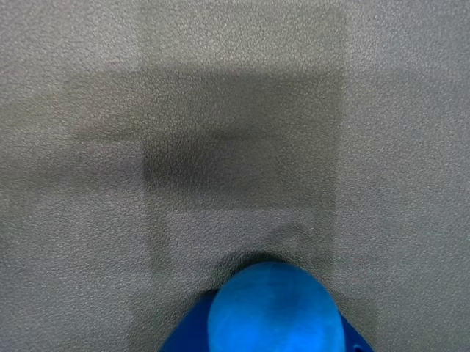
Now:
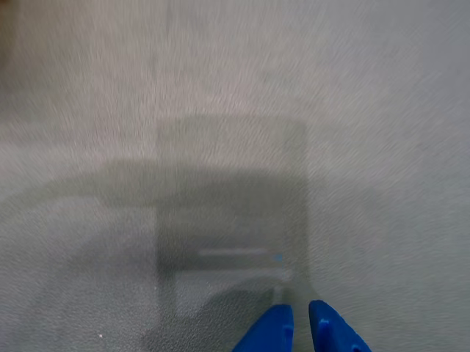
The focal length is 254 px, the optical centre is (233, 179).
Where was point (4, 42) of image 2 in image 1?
out of view
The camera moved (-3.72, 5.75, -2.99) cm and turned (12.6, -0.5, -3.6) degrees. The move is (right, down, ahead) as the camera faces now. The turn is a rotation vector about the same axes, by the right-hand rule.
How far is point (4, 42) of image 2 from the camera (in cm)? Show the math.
Same point in image 1: out of view, so can't triangulate
Depth by eye: about 9.7 cm
